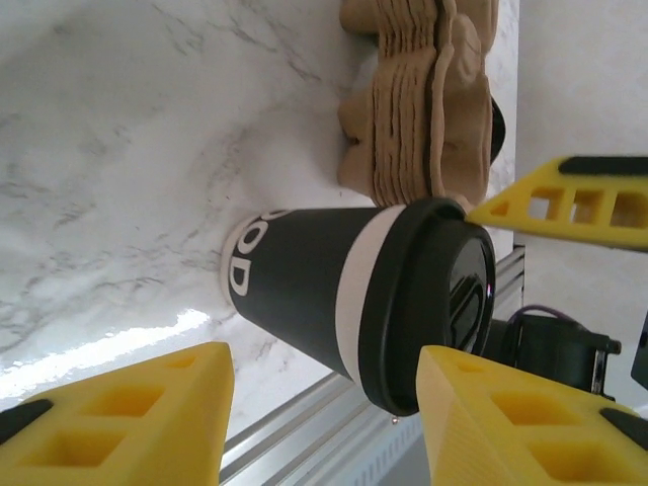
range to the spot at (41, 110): 15 centimetres.
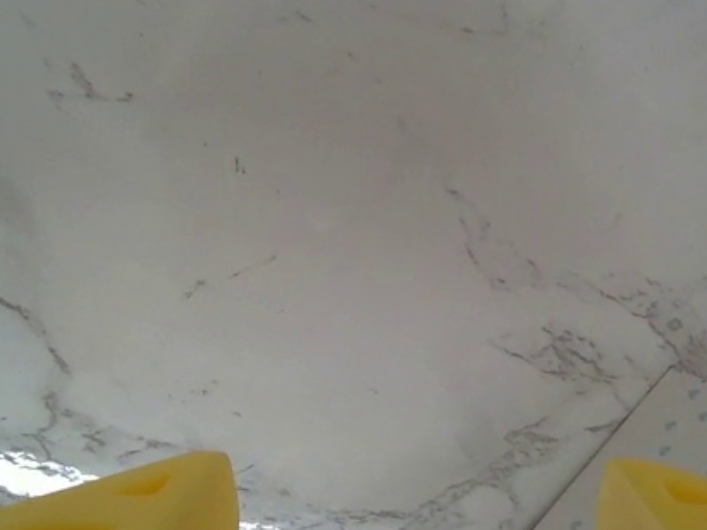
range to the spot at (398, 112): 16 centimetres.
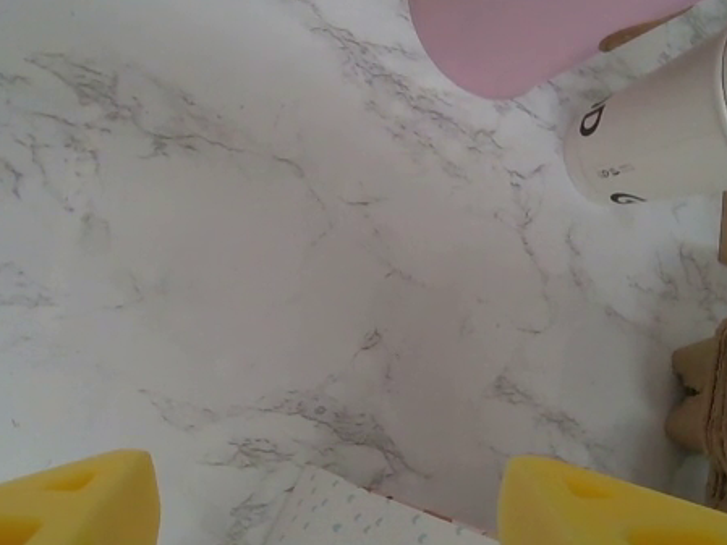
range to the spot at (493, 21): 32 centimetres.
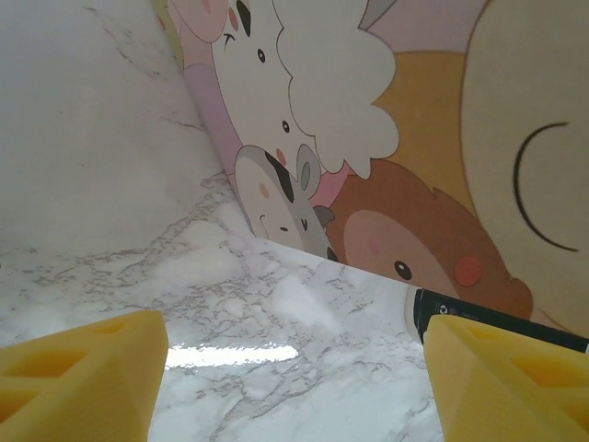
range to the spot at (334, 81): 7 centimetres.
